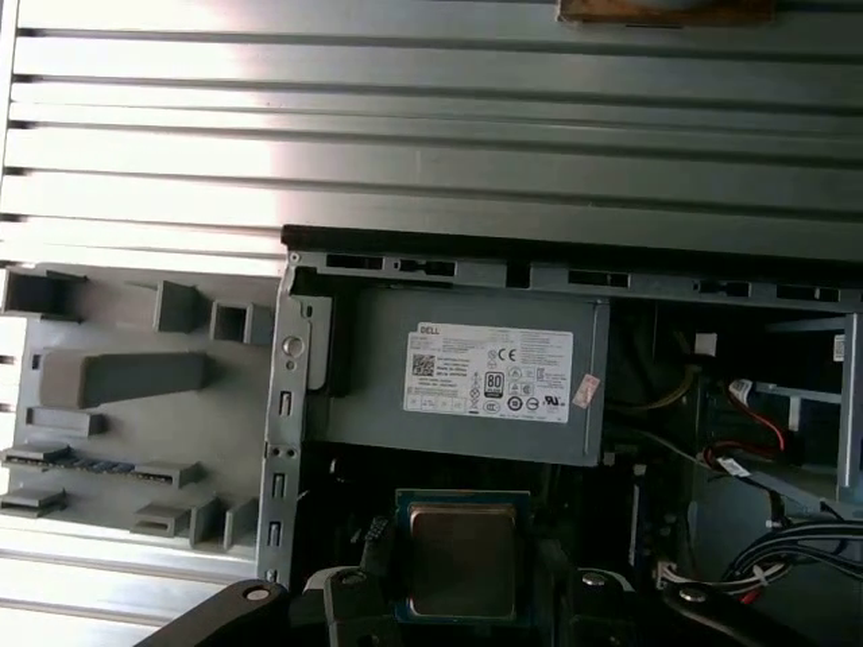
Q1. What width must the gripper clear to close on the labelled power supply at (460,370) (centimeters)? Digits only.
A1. 8.0

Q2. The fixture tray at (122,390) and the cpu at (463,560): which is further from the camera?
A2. fixture tray

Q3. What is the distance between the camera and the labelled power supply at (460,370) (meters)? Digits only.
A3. 0.255

